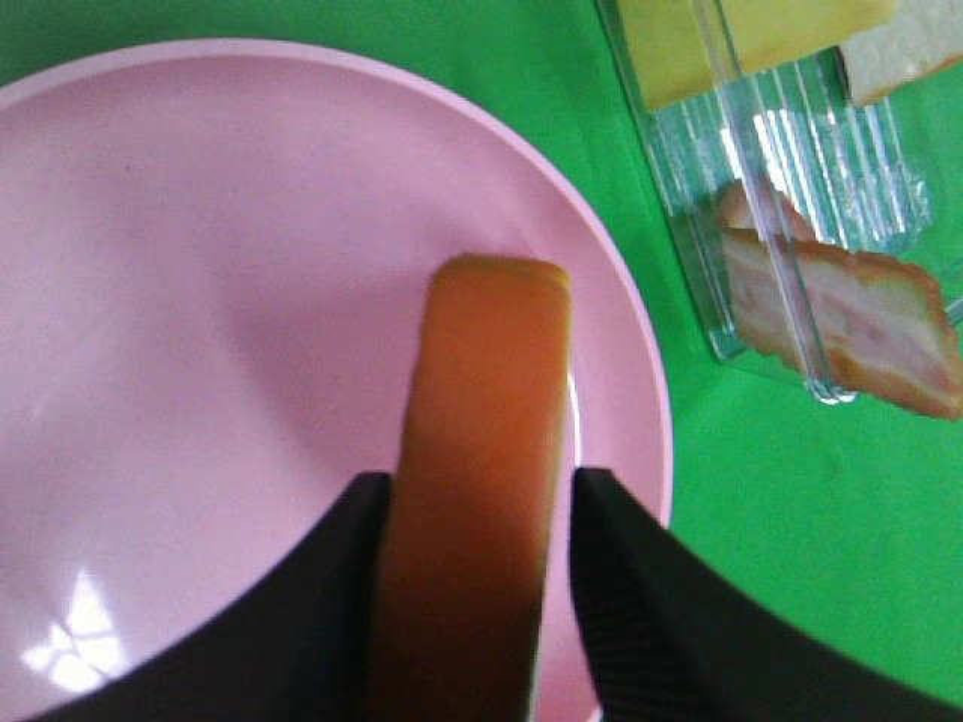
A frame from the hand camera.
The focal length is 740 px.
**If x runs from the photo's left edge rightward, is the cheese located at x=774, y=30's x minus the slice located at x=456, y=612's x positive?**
Yes.

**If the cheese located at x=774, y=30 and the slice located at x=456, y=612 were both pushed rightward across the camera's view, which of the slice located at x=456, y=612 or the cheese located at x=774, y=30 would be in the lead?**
The cheese.

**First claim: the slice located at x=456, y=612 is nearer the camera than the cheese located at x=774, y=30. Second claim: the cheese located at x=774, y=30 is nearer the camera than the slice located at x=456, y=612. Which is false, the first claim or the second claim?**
The second claim.

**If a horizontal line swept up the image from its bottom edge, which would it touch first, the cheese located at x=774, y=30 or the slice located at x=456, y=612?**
The slice.

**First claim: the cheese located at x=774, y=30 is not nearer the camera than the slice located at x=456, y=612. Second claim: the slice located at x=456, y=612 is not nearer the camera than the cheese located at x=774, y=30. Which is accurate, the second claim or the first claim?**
The first claim.

